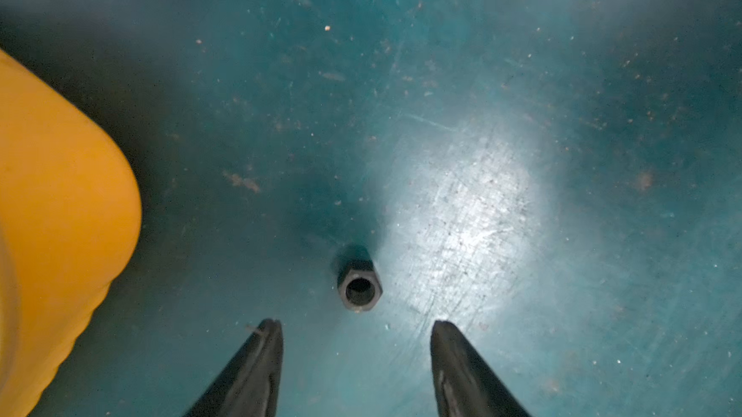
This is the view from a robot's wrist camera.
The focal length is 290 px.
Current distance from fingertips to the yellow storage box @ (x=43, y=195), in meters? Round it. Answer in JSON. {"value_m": 0.10}
